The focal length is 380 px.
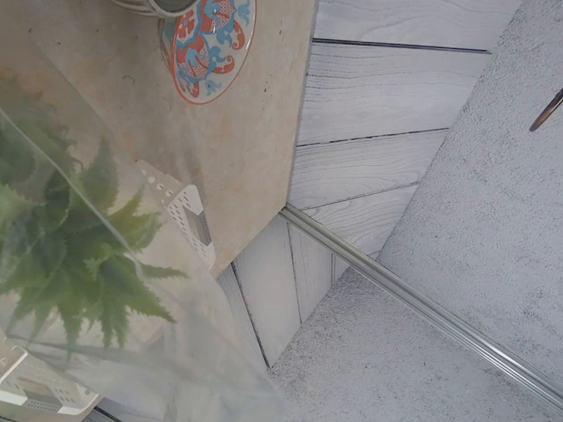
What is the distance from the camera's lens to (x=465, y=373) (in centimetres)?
87.9

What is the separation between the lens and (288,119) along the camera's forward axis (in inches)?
29.64

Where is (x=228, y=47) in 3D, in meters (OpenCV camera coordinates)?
(-0.060, -0.161, 0.421)

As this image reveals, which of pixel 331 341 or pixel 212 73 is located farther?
pixel 331 341

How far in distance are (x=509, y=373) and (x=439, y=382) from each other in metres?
0.14

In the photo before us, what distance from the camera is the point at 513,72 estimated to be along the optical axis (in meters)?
0.59

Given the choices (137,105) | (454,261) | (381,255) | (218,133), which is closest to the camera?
(137,105)

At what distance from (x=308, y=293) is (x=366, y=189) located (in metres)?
0.27

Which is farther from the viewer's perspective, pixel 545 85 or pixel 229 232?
pixel 229 232

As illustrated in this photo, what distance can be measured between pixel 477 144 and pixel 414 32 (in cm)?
19.0

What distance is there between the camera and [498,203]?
0.71 meters

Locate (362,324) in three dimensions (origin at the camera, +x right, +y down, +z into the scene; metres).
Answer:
(0.176, 0.250, 0.914)

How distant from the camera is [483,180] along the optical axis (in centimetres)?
70.2

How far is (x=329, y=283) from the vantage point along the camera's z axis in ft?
3.15

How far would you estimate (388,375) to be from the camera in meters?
0.86

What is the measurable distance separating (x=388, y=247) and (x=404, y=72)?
0.39m

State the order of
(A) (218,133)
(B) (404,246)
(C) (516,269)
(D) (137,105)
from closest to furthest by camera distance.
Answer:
(D) (137,105)
(A) (218,133)
(C) (516,269)
(B) (404,246)

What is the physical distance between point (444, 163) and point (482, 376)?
45.4 cm

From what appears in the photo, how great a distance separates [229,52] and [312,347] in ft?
2.12

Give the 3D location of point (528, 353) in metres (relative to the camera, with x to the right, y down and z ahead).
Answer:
(0.480, 0.273, 0.858)

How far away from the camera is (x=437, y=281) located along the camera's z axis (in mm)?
896

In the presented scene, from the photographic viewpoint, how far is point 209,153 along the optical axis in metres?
0.58

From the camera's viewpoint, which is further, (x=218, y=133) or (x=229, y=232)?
(x=229, y=232)
